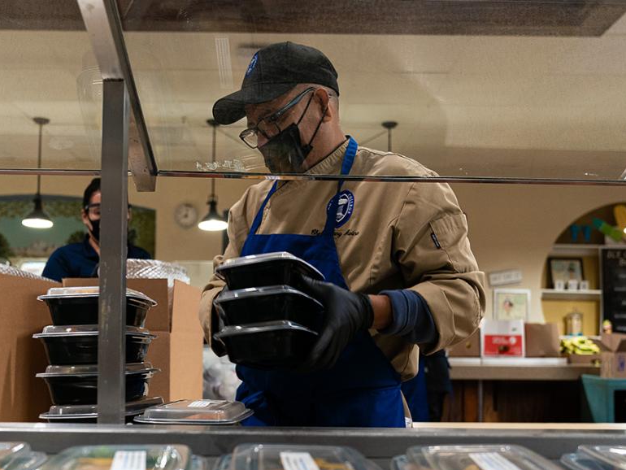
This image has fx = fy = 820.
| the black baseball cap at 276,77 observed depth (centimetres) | 132.3 |
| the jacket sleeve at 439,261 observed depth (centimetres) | 147.9 |
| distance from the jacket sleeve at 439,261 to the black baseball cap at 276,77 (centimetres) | 43.7 |
